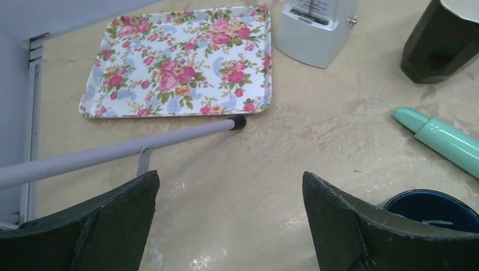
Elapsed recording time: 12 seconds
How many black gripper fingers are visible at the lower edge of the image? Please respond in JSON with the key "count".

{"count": 2}

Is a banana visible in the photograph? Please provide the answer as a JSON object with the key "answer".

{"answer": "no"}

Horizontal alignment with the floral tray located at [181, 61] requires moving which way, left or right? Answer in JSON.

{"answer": "left"}

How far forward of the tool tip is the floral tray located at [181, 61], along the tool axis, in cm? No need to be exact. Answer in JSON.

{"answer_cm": 28}

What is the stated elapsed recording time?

The elapsed recording time is 12 seconds.

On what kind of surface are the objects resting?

A pale beige tabletop

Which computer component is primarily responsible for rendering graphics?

The graphics processing unit (GPU)

